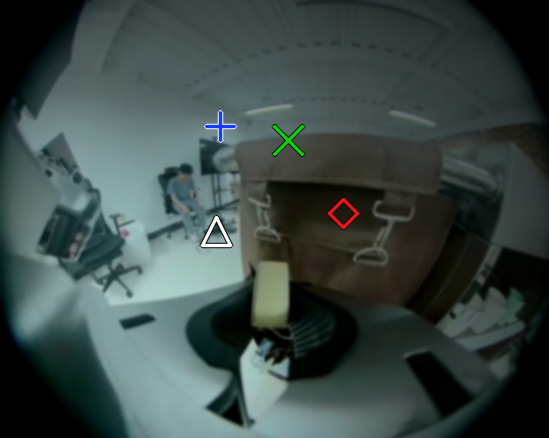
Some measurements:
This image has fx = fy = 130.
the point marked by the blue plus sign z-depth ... 296cm
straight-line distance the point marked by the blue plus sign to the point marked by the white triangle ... 284cm
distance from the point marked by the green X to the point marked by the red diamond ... 8cm
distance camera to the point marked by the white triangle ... 239cm
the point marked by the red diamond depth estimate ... 11cm
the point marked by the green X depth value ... 9cm
